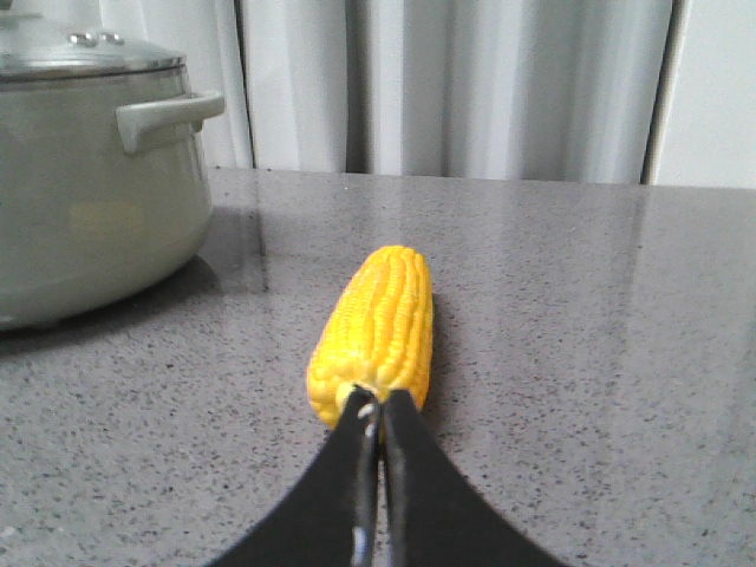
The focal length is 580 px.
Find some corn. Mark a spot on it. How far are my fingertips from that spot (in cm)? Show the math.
Where the fingertips would meet: at (386, 428), depth ≈ 11.7 cm
Corn: at (373, 347), depth ≈ 23.1 cm
Ahead = object depth − fingertip depth = 23.1 − 11.7 = 11.4 cm
Right of the fingertips ≈ -0.4 cm
Down from the fingertips ≈ -0.1 cm
Straight-line distance = √(ahead² + right² + down²) = √(11.4² + (-0.4)² + (-0.1)²) = 11.4 cm
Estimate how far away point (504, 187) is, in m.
0.62
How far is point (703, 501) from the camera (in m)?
0.22
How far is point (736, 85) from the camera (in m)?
0.58
